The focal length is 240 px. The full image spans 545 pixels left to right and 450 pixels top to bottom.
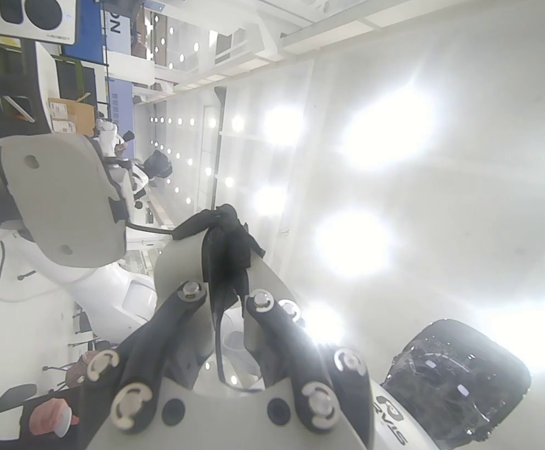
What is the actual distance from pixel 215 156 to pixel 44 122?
659.7 centimetres

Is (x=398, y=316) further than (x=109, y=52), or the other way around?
(x=109, y=52)

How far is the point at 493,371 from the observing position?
461mm

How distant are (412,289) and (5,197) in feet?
14.05

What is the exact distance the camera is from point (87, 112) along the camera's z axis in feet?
5.31

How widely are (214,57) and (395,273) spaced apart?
19.758 ft

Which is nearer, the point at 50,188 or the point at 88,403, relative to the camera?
the point at 88,403

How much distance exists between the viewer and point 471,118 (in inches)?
138.35

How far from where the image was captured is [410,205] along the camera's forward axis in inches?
151.51

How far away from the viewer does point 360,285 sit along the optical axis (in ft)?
13.91

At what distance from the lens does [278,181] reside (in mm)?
5454

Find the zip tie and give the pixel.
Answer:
[219, 334]

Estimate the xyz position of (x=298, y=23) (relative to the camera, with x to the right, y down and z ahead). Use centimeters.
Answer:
(43.9, -403.2, 533.6)

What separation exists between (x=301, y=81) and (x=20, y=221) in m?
5.97

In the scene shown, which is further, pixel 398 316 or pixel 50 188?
pixel 398 316

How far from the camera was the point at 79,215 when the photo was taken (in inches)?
3.64

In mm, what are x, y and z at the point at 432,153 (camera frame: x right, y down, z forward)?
(2069, -921, 3741)

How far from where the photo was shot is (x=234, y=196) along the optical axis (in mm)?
6174
